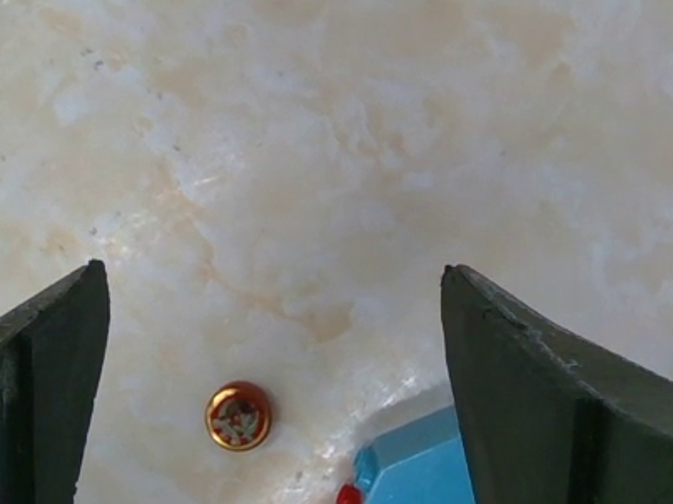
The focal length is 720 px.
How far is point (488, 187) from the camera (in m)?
0.284
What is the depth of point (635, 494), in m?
0.068
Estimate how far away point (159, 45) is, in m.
0.291
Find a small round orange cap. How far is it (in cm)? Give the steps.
Location: (236, 416)
Edges: (239, 381), (239, 451)
Span in pixels = 451 - 381 = 70 px
Real span ~ 2.7 cm
Depth = focal length * real span / span in pixels = 720 * 2.7 / 70 = 27.8 cm
